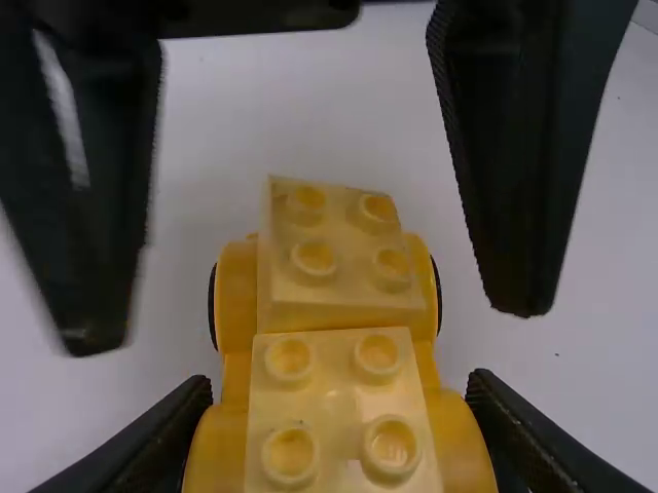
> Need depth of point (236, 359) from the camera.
Approx. 9.2 centimetres
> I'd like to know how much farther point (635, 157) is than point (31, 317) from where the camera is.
Approx. 6.1 centimetres
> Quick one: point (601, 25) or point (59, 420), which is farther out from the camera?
Point (59, 420)
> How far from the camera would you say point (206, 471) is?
Approx. 6.3 centimetres
